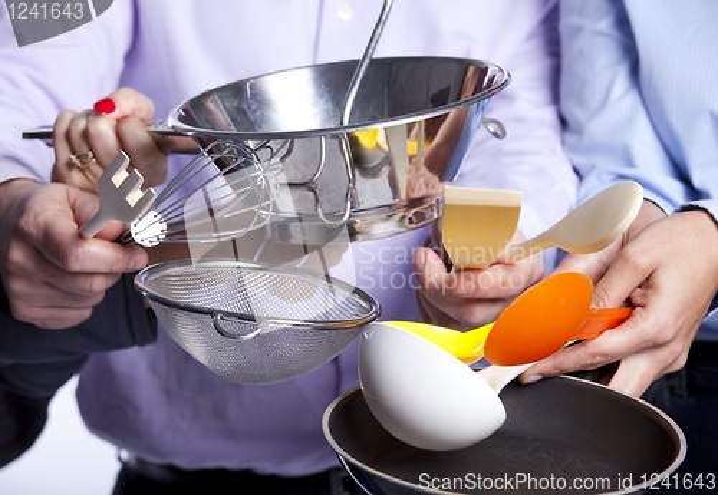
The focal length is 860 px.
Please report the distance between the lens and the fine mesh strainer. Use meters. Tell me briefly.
0.563 m, roughly.
